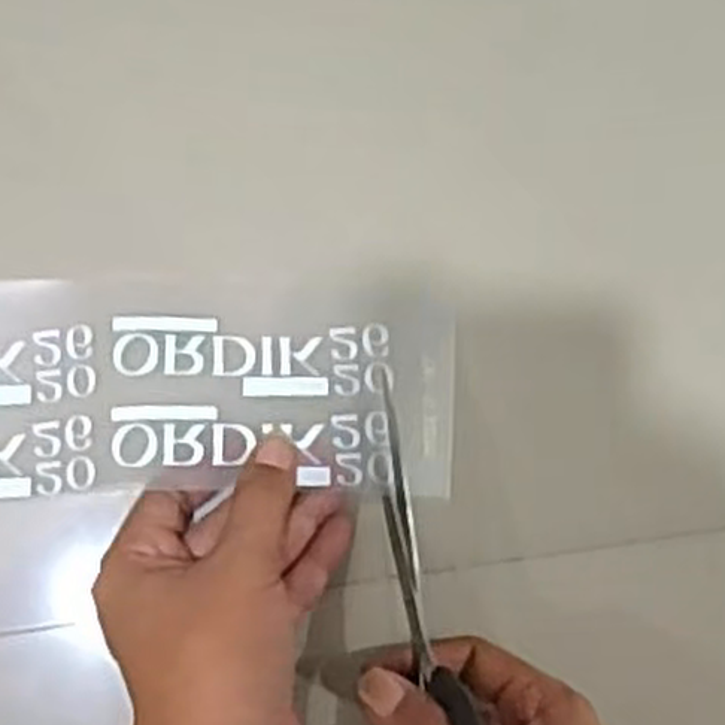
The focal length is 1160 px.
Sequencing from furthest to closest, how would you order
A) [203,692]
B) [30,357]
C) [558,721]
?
1. [30,357]
2. [558,721]
3. [203,692]

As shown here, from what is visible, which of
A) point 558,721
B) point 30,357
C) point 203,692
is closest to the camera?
point 203,692

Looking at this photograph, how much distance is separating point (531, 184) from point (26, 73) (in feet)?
0.747

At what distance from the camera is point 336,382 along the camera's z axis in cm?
49.7

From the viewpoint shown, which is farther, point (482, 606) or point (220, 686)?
point (482, 606)

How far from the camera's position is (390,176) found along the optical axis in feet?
1.775

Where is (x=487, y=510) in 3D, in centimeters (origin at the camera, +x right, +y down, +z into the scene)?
(5.7, 6.8, 52.5)

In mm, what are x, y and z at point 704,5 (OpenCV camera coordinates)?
(156, -160, 548)

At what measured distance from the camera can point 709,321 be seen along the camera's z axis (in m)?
0.536

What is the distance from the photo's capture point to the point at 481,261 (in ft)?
1.765

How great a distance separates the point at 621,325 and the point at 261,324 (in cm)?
16.4

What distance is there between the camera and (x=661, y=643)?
20.46 inches

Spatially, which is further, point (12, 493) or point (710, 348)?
point (710, 348)

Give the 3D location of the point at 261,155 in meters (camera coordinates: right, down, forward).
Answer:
(-0.045, -0.091, 0.537)

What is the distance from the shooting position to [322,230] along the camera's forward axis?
0.536 meters

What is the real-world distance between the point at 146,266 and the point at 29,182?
0.062 m

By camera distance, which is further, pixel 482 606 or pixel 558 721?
pixel 482 606

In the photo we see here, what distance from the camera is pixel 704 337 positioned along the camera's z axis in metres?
0.535

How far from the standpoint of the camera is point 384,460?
0.488 meters

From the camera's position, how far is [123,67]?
53.1 cm

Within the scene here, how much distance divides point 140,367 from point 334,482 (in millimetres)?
95

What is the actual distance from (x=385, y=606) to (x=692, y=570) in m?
0.143

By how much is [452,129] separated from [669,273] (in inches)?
4.66
